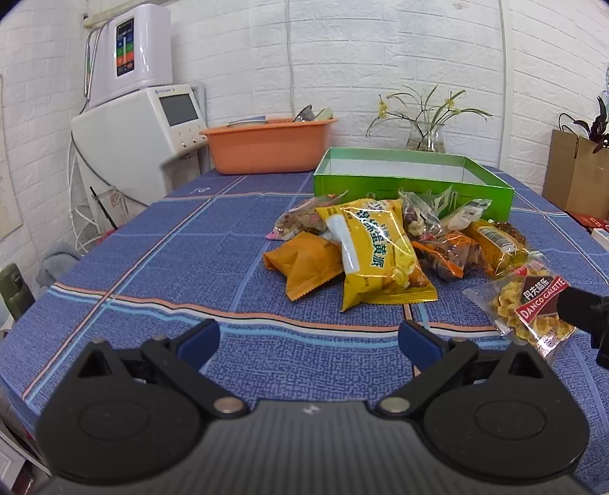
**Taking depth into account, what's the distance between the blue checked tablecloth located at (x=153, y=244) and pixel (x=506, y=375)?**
Roughly 16.4 inches.

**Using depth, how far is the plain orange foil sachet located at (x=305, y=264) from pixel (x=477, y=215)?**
Roughly 7.2 inches.

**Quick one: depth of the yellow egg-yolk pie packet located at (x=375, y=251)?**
9.5 inches.

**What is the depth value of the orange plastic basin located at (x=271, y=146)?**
It's roughly 23.3 inches from the lens.

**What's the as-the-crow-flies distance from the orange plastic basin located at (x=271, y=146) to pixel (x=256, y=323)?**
Close to 18.4 inches.

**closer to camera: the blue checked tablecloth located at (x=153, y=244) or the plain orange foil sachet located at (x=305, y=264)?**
Should be the plain orange foil sachet.

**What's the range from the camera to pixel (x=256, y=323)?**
9.0 inches from the camera.

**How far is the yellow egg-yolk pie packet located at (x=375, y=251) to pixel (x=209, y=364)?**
Around 6.4 inches, point to point.

